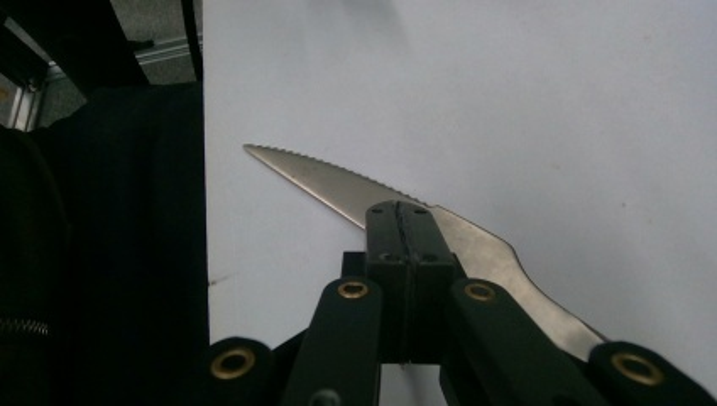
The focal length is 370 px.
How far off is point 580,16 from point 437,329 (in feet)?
0.476

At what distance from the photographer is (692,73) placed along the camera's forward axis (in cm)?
13.1

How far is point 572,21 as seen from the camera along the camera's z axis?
0.480 feet

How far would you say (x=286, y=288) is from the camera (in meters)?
0.108

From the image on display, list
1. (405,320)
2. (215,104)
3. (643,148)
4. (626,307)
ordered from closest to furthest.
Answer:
(405,320)
(626,307)
(643,148)
(215,104)

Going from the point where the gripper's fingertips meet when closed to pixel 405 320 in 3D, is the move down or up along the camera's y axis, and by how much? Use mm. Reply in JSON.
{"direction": "down", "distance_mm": 17}

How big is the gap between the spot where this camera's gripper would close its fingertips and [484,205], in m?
0.031

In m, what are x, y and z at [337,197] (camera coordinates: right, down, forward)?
(-0.006, -0.002, 0.103)

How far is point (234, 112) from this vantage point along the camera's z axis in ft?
0.456

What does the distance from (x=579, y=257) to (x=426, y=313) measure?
6.0 centimetres

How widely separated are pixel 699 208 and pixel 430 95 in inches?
3.54

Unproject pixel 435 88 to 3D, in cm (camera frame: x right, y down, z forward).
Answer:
(2.9, -4.3, 13.7)

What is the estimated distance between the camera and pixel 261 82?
0.145 m

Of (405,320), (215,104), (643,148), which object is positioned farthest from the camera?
(215,104)

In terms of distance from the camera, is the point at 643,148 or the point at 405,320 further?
the point at 643,148

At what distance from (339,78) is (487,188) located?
0.070 metres

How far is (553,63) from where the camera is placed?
13.8 cm

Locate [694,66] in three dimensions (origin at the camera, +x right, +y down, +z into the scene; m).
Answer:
(0.121, -0.049, 0.132)

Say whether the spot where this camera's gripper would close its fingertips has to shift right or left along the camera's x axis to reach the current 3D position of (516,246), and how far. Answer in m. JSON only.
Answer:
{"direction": "right", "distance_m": 0.036}

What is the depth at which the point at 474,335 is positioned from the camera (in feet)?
0.187

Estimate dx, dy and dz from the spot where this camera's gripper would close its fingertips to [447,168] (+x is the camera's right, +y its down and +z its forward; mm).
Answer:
(21, -18, 9)

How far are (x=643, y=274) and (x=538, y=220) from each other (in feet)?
0.100

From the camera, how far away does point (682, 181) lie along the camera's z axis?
0.372 feet

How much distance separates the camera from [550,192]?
0.115 m

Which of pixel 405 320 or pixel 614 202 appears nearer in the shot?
pixel 405 320

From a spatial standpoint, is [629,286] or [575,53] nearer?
[629,286]
